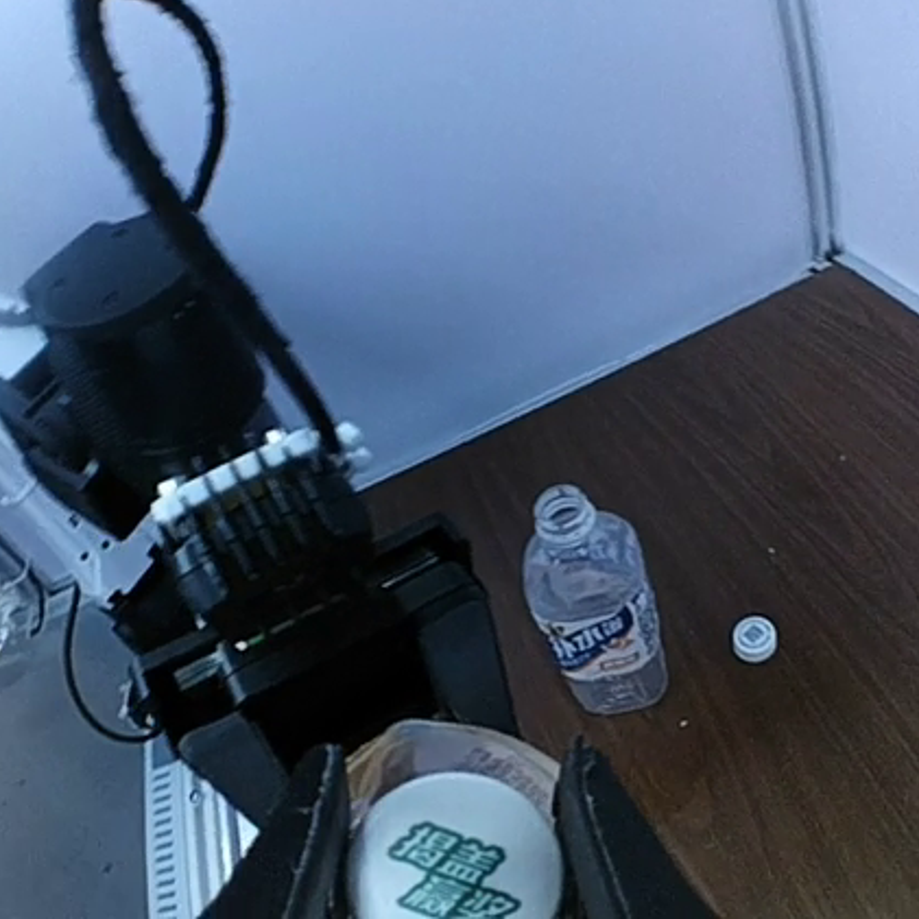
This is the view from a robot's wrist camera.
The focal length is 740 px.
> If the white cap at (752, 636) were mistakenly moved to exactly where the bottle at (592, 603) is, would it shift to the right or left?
left
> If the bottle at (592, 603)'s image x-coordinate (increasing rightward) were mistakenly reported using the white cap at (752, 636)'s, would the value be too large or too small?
too large
